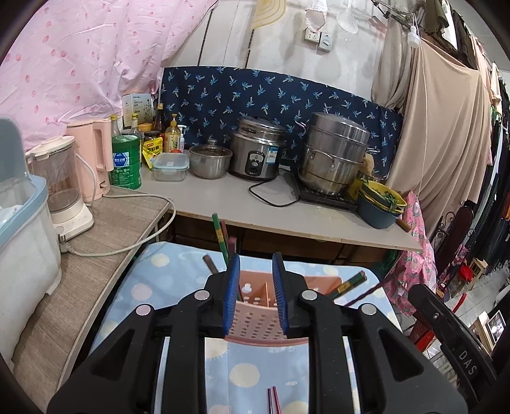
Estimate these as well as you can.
Out of the counter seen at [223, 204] and the pink slotted utensil basket, the one further from the camera is the counter.
Out of the blue dotted tablecloth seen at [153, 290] and the rice cooker, the one further from the camera is the rice cooker.
Out of the steel steamer pot seen at [335, 153] and the pink kettle, the one further from the camera is the steel steamer pot.
Out of the green can and the small lidded pot seen at [210, 161], the one further from the camera is the small lidded pot.
The estimated width of the small lidded pot seen at [210, 161] is 7 in.
